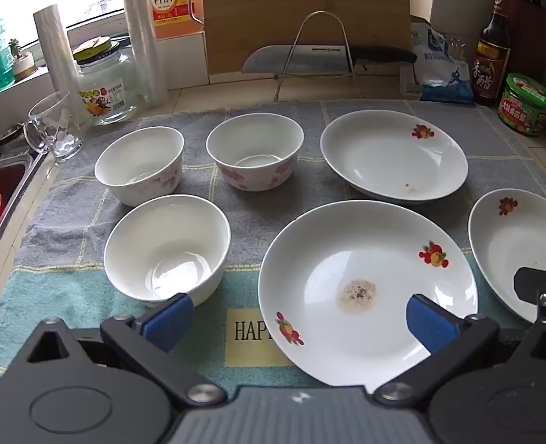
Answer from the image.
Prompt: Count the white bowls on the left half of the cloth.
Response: Three bowls

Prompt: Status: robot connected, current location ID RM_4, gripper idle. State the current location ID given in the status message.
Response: RM_4

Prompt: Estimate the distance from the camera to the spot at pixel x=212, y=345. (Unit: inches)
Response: about 10.2 inches

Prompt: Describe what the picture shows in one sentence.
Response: White bowls and plates, some with floral decorations, sit on a cloth-covered surface in front of a dark gripper, with a knife, a wooden board, jars and a bottle behind them.

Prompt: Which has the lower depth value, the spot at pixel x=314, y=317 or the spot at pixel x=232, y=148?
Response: the spot at pixel x=314, y=317

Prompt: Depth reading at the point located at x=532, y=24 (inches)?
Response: about 14.9 inches

